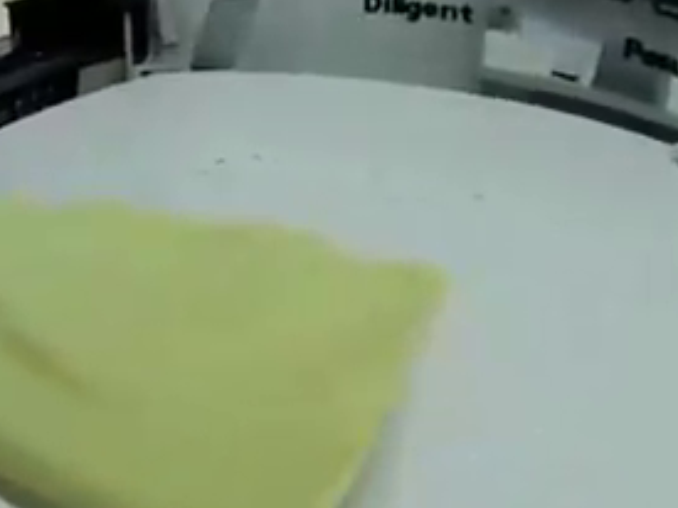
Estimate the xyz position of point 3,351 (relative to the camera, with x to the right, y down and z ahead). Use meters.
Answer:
(-0.152, 0.039, 0.198)

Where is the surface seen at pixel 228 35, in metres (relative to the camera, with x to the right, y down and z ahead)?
(-0.444, -0.953, 2.067)

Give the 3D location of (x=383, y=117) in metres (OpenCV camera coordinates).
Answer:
(0.060, -0.181, 0.668)

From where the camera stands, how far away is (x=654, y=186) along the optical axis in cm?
54.9

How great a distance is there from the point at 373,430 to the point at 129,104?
2.397ft

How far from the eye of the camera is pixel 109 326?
0.734 ft

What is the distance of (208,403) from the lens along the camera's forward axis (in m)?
0.182

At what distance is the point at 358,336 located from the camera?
0.227m

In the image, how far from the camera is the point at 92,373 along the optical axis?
191 millimetres

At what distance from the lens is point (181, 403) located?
181 mm

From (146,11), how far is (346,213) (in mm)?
2395

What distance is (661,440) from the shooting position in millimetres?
191

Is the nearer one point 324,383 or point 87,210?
point 324,383

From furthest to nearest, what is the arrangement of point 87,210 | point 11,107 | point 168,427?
point 11,107 > point 87,210 > point 168,427

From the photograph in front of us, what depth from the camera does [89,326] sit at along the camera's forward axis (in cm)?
22.2

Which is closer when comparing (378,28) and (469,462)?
(469,462)

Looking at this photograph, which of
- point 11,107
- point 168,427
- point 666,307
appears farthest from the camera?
point 11,107

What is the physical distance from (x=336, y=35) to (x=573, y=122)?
193.8 cm

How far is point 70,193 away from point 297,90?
496 millimetres

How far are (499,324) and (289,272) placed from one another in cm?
11.4

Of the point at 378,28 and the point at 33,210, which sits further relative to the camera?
the point at 378,28

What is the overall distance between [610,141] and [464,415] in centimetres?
69.7

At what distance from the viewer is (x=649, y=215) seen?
0.452m
